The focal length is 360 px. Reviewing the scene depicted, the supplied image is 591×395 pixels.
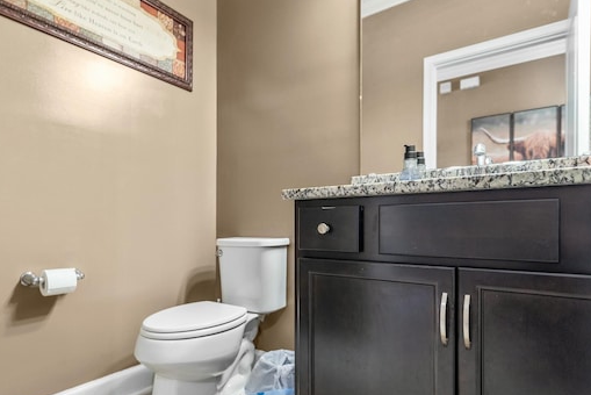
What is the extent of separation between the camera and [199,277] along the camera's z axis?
2033 millimetres

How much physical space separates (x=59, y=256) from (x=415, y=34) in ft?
5.86

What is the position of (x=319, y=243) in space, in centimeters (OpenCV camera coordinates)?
(7, 14, 112)

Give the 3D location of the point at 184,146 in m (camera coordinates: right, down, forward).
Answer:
(-0.63, -0.28, 1.98)

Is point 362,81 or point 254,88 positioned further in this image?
point 254,88

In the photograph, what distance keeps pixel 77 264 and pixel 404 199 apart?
4.37 feet

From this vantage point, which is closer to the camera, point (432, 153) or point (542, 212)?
point (542, 212)

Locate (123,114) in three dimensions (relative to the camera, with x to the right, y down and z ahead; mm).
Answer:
(-824, -396, 1670)

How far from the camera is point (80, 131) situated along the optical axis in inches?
58.8

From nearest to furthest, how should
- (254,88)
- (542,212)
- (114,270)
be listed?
(542,212) → (114,270) → (254,88)

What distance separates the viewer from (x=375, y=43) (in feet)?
5.64

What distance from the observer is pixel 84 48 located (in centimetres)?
152

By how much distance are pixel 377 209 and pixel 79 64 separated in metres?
1.40

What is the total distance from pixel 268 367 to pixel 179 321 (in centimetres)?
49

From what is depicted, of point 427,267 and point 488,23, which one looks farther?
point 488,23

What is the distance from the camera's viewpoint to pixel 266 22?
206 centimetres

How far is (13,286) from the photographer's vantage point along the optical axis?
1.25 meters

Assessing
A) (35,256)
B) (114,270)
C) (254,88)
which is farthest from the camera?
(254,88)

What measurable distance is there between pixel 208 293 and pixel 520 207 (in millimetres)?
1711

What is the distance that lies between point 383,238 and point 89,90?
1.40 metres

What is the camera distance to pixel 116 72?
5.42 feet

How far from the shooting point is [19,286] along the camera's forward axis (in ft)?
4.16

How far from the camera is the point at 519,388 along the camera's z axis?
824 millimetres
